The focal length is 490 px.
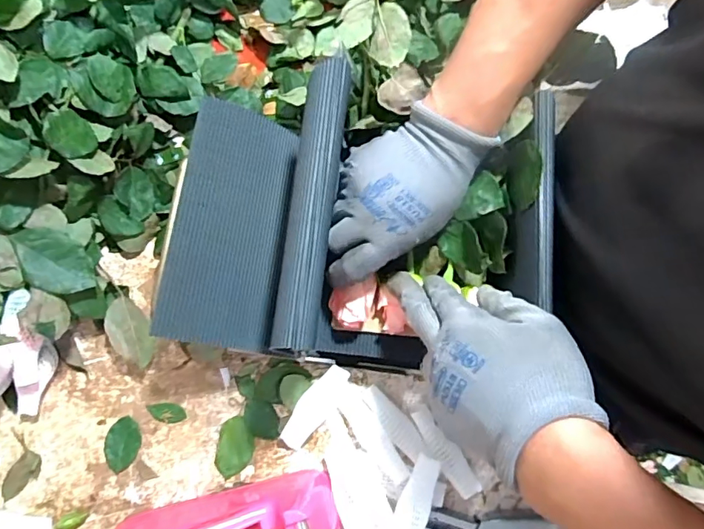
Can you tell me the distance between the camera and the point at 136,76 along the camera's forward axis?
19.11 inches

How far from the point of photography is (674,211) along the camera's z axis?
0.27 meters

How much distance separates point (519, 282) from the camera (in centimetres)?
36.8

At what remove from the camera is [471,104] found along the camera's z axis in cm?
35.0

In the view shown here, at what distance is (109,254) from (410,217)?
32.6 centimetres

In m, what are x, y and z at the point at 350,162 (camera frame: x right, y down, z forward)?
(-0.001, -0.077, 0.367)

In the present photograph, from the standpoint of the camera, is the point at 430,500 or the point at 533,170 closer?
the point at 533,170

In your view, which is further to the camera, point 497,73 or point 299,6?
point 299,6

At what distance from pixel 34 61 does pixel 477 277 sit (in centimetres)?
43.9

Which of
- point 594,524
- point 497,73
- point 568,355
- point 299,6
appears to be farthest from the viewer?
point 299,6

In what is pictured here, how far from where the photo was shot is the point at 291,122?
1.709 feet

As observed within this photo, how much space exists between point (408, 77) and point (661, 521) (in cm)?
31.5

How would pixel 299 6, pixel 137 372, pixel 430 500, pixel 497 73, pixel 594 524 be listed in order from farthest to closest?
pixel 299 6 → pixel 137 372 → pixel 430 500 → pixel 497 73 → pixel 594 524

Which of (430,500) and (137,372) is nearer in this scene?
(430,500)

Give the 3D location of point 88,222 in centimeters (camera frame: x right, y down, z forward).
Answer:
(-25.3, -4.0, 46.3)

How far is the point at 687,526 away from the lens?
24.5 cm

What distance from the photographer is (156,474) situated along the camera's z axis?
1.506 feet

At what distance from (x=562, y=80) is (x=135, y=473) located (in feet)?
1.74

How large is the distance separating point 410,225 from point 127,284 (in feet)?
1.01

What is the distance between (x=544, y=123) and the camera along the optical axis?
0.35 m

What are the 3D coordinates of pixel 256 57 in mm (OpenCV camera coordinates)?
(-110, -237, 555)

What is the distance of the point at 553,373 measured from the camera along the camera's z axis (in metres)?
0.28

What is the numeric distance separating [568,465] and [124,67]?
0.49 meters
